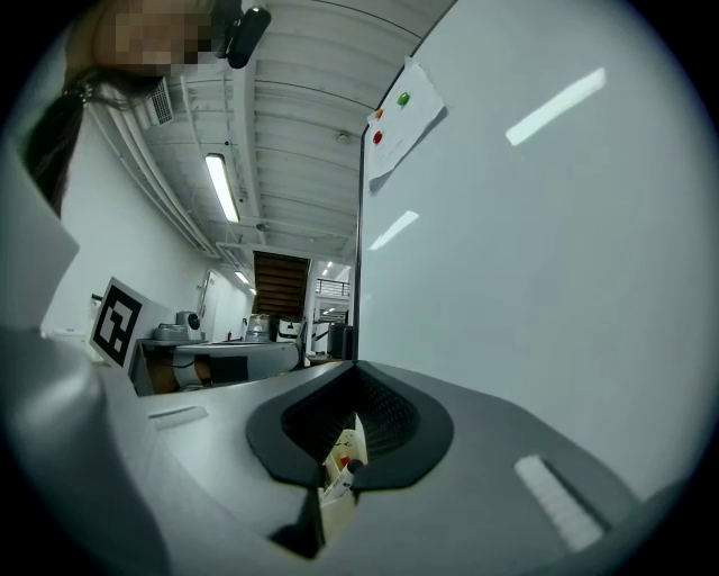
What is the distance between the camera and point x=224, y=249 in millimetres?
Roughly 2666 mm from the viewpoint.

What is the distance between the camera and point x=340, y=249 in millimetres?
Roughly 3292 mm from the viewpoint.

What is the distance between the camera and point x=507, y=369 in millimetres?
Roughly 69 mm from the viewpoint.

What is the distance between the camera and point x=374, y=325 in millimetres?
Roughly 213 mm from the viewpoint.

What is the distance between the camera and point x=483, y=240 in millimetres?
Roughly 93 mm from the viewpoint.

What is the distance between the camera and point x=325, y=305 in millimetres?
Roughly 3665 mm from the viewpoint.

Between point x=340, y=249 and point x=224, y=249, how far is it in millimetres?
Approximately 2279 mm.

